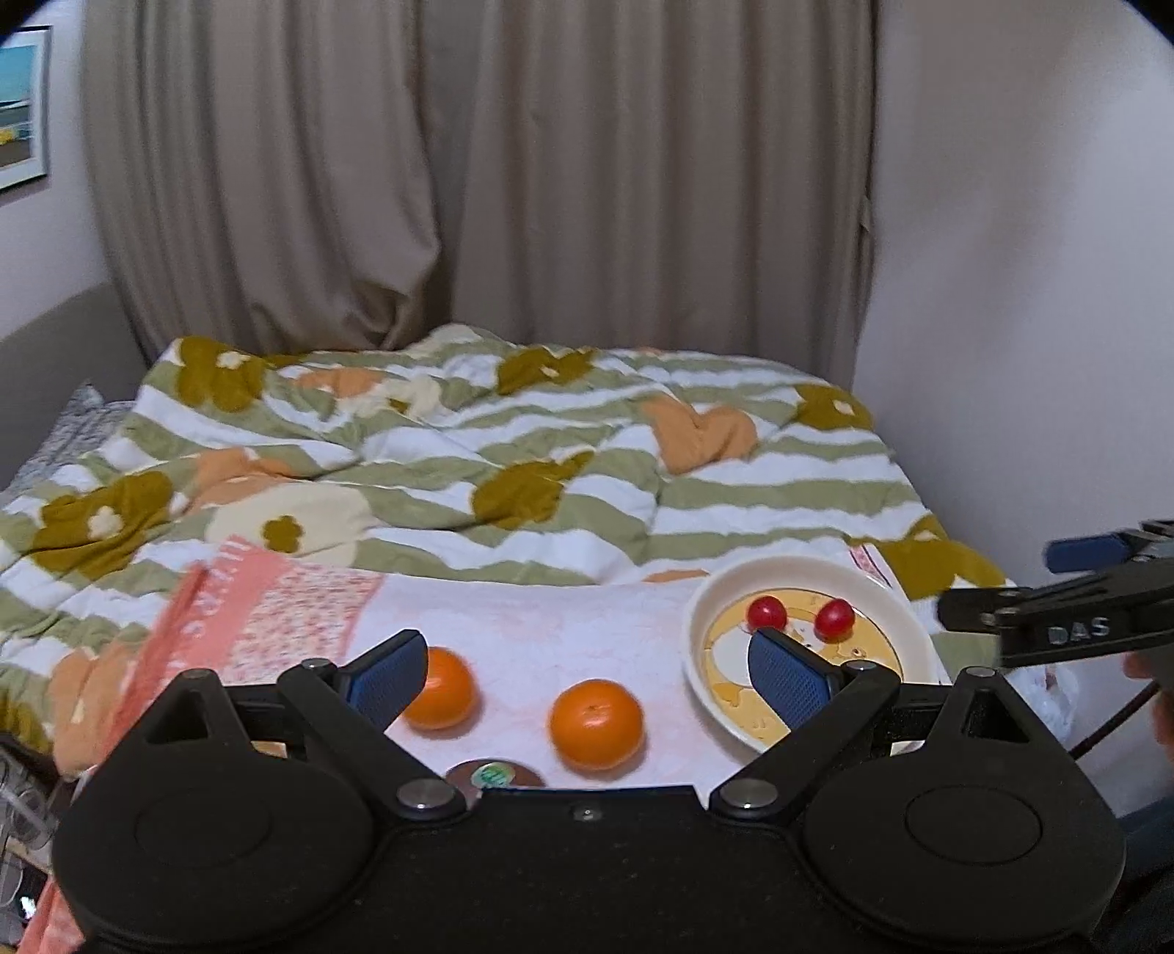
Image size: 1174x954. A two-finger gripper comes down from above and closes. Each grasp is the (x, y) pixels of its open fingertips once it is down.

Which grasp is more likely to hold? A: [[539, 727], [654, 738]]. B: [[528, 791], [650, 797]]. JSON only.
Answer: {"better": "A", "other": "misses"}

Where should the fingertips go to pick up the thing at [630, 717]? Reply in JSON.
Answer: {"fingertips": [[533, 730], [660, 736]]}

